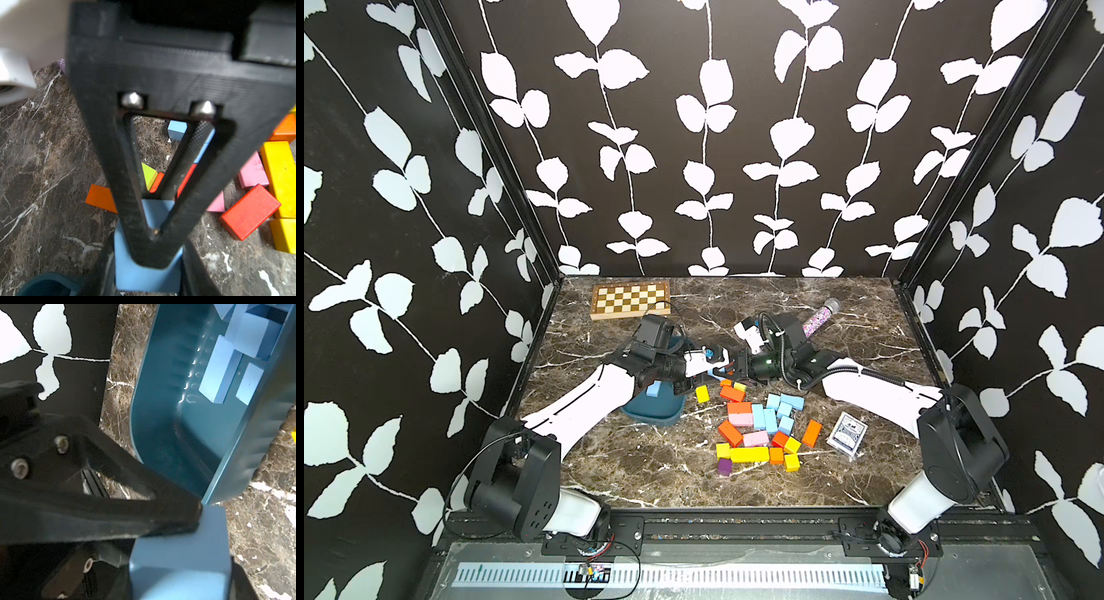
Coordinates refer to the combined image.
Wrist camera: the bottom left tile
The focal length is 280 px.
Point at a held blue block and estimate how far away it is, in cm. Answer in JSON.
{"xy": [179, 581], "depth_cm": 8.1}
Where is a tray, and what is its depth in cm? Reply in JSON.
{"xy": [268, 427], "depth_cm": 21.8}
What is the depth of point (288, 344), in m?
0.170
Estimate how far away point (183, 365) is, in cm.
33.4
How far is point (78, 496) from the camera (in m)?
0.093
